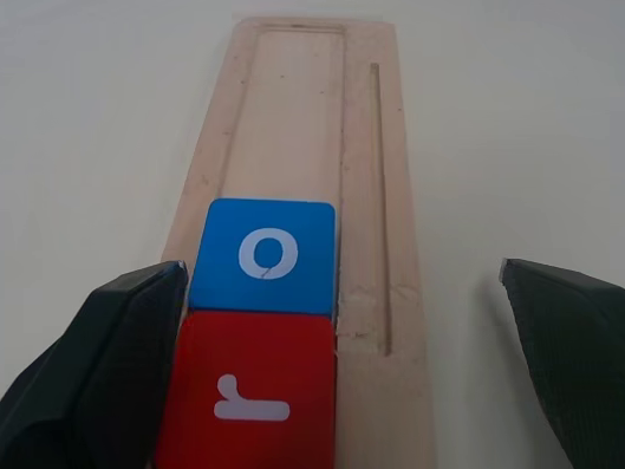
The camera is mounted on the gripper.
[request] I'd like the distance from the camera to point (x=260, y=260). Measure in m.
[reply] 0.104 m
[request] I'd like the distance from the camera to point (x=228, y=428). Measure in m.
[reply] 0.083 m
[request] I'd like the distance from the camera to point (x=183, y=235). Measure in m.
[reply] 0.121 m
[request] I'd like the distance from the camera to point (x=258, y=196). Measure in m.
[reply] 0.137 m
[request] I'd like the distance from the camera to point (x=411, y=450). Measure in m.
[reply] 0.088 m
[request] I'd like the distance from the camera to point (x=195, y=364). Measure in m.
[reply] 0.090 m
